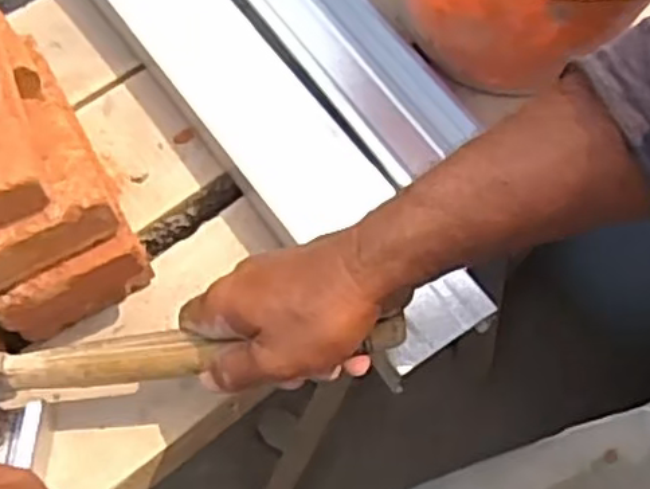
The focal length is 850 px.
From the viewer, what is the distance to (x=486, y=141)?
40.8 centimetres

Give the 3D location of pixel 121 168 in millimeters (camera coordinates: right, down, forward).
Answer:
(-143, -54, 604)

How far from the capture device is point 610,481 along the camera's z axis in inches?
19.75

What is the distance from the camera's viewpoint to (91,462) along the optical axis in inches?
20.17

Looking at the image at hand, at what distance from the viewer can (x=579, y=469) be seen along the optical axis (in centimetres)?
51.8

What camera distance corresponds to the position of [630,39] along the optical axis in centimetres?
38.8

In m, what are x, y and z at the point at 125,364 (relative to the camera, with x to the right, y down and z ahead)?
(-0.110, 0.066, 0.474)

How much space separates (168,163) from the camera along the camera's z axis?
1.989 feet

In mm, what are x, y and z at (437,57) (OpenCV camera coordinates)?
(81, -136, 611)

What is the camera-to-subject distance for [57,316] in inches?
20.67

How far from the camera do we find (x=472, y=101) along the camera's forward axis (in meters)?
0.618

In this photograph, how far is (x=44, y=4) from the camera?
666 millimetres
